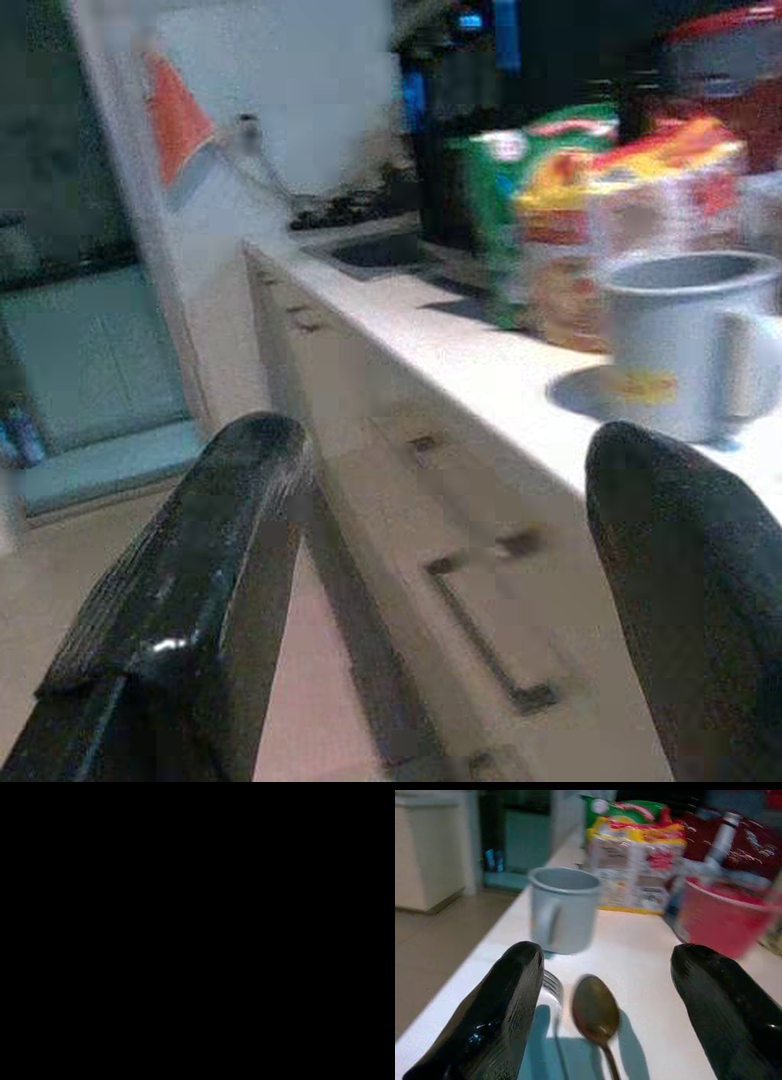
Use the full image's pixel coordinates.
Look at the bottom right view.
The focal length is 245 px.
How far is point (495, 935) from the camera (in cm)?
28.9
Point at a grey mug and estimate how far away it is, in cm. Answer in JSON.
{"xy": [561, 907], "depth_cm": 24.3}
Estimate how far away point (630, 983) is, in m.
0.246
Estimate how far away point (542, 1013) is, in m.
0.198
